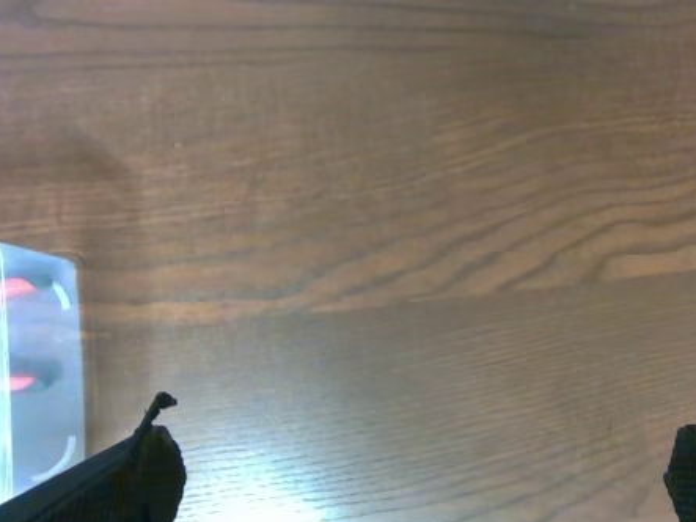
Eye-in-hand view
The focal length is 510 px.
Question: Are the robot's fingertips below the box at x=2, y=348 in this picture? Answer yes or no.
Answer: Yes

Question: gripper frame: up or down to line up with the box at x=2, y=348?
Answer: Down

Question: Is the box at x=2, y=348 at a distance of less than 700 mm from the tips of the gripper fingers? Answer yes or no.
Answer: Yes

